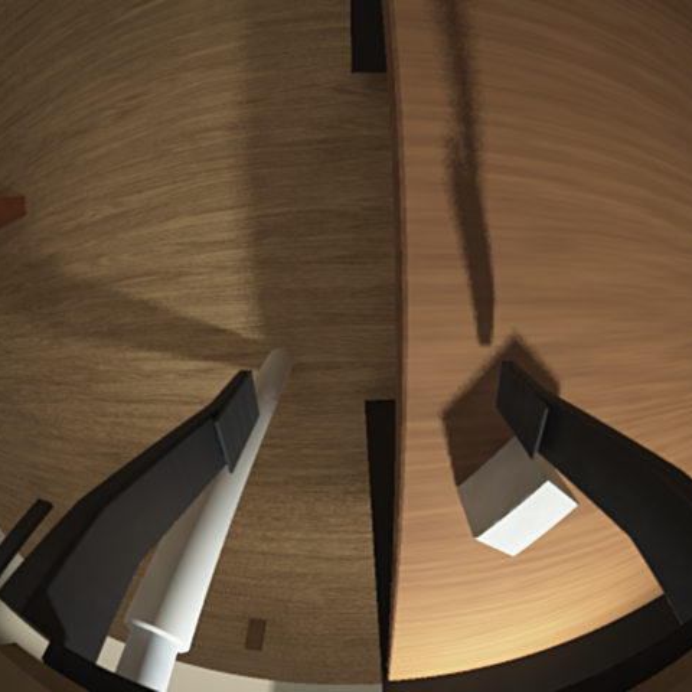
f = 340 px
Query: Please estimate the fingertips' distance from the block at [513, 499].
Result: Something like 8.6 cm.
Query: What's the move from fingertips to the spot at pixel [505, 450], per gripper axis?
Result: Go 7.1 cm to the right, 4.5 cm down and 1.1 cm forward.
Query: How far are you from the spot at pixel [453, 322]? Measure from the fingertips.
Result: approx 4.5 cm
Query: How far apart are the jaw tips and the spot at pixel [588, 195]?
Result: Approximately 13.8 cm.
